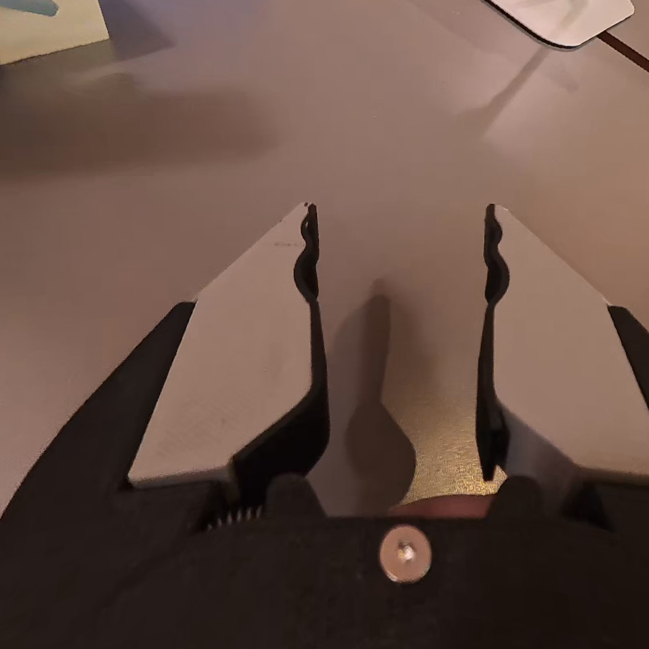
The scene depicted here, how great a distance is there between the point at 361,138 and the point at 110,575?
0.714 feet

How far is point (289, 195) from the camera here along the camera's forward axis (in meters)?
0.21

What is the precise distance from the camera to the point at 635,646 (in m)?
0.04

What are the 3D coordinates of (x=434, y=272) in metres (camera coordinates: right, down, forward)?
(0.054, -0.026, 0.201)

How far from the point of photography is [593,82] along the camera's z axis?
0.922 ft

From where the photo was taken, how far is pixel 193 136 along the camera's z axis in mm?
218

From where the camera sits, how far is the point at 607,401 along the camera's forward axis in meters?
0.07

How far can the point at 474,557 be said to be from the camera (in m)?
0.05

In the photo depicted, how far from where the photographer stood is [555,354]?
0.08 m

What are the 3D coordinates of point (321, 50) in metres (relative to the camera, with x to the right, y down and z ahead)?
(0.000, -0.173, 0.256)

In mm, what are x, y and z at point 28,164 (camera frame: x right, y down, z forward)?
(-120, -71, 202)

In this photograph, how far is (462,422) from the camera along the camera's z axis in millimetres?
176

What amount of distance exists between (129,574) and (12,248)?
166mm

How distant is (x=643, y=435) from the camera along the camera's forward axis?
0.06m
